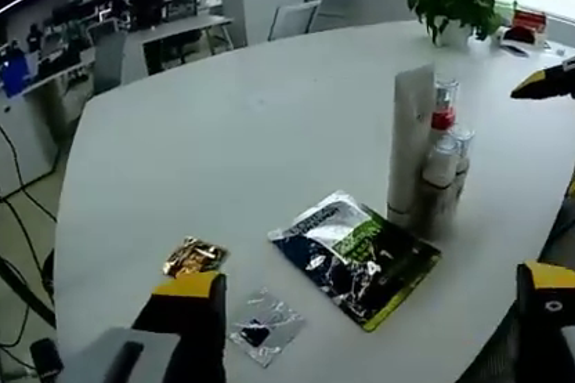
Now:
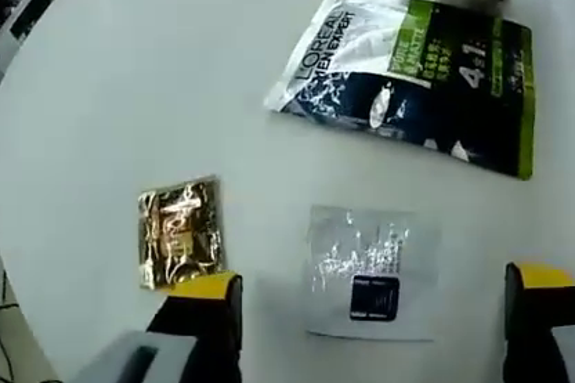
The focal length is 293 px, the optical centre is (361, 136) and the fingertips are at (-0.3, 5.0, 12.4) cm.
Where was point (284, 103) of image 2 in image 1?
[276, 238]
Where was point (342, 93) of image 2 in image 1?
[303, 247]
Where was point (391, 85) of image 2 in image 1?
[328, 254]
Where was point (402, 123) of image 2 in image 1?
[320, 273]
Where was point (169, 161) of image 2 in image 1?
[204, 228]
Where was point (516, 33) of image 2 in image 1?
[428, 253]
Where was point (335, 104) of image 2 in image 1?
[296, 251]
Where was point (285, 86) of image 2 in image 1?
[282, 231]
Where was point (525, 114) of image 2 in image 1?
[394, 301]
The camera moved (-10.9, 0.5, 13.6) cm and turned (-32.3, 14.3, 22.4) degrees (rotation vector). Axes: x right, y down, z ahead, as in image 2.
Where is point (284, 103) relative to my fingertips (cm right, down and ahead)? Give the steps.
In image 1: (276, 238)
Lens distortion: small
Corrected for the turn = (276, 238) rotated by (32.3, -14.3, -22.4) degrees = (213, 113)
Shift in x = 213 - 284 = -71 px
Pixels from centre = 213 - 361 = -148 px
Depth = (focal length * move right - pixels from centre * move ahead) / shift = (293 * (-10.9) - (-148) * 13.6) / (-71) = (-3193.7 - (-2012.8)) / (-71) = -1180.9 / (-71) = 16.6 cm
Right of the camera: about -4.5 cm
Down from the camera: about -2.0 cm
From the fingertips = (right, down, depth) - fingertips = (-4.5, -2.0, 16.6) - (-0.3, 5.0, 12.4) = (-4.2, -7.0, 4.2) cm
Would closing now pinch that exact spot? no
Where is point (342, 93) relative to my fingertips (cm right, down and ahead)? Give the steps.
In image 1: (303, 247)
Lens distortion: small
Corrected for the turn = (303, 247) rotated by (32.3, -14.3, -22.4) degrees = (244, 110)
Shift in x = 244 - 342 = -98 px
Pixels from centre = 244 - 361 = -117 px
Depth = (focal length * move right - pixels from centre * move ahead) / shift = (293 * (-10.9) - (-117) * 13.6) / (-98) = (-3193.7 - (-1591.2)) / (-98) = -1602.5 / (-98) = 16.4 cm
Right of the camera = (x - centre x) * depth / focal length = (342 - 361) * 16.4 / 293 = -1.1 cm
Down from the camera = (y - centre y) * depth / focal length = (93 - 136) * 16.4 / 293 = -2.4 cm
From the fingertips = (right, down, depth) - fingertips = (-1.1, -2.4, 16.4) - (-0.3, 5.0, 12.4) = (-0.8, -7.4, 4.0) cm
Would closing now pinch that exact spot? no
